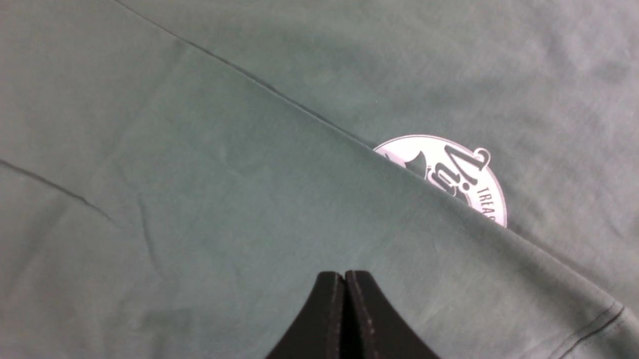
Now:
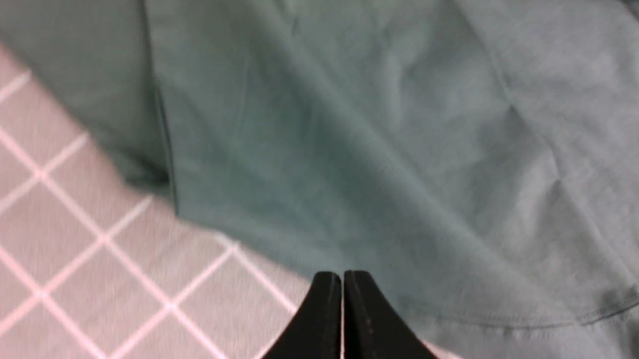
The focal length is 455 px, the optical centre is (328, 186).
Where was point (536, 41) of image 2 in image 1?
[454, 52]
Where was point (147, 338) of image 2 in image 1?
out of view
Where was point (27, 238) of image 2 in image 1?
out of view
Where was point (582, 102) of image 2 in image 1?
[516, 100]
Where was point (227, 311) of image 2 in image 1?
out of view
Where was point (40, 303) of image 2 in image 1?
out of view
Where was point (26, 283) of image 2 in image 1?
out of view
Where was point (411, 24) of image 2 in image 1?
[324, 69]
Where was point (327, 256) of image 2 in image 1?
hidden
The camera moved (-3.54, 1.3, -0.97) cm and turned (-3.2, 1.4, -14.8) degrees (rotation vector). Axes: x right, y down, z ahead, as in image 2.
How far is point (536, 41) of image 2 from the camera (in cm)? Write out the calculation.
In image 1: (454, 52)
Lens distortion: small
Corrected for the turn = (454, 52) rotated by (3.2, -1.4, 14.8) degrees = (478, 61)
Shift in x = 478 - 536 = -58 px
Pixels from centre = 478 - 328 = 150 px
Depth = (focal length × move right - pixels from centre × move ahead) / shift = (455 × (-3.54) - 150 × (-0.97)) / (-58) = (-1610.7 - (-145.5)) / (-58) = -1465.2 / (-58) = 25.3 cm
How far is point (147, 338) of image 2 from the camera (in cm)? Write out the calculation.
In image 1: out of view, so can't triangulate
Depth by eye ≈ 21.8 cm
